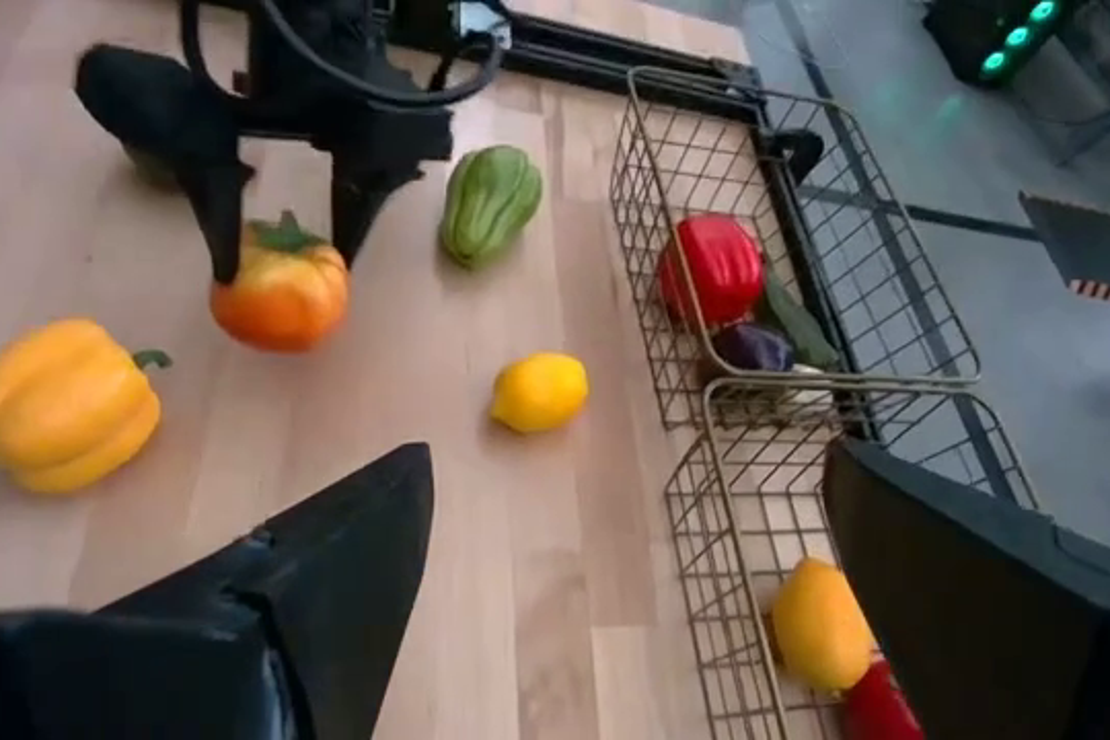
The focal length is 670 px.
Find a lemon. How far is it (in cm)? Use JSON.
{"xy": [541, 389], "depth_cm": 43.9}
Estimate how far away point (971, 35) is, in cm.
337.8
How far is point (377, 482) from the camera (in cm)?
8.9
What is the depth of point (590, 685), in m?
0.397
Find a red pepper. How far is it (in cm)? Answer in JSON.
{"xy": [722, 255], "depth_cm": 51.9}
